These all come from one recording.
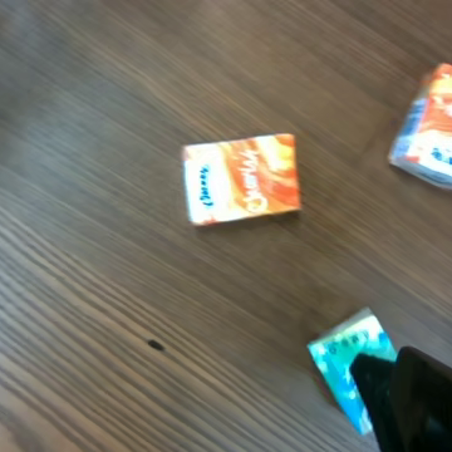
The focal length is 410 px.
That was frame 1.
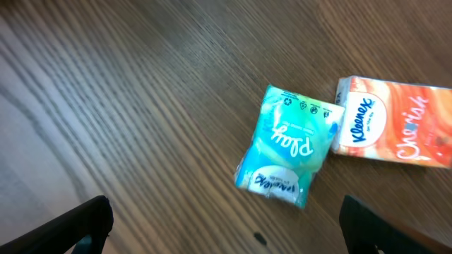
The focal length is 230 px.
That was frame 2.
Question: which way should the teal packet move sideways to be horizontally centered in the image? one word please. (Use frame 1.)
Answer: left

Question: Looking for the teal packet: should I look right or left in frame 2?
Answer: right

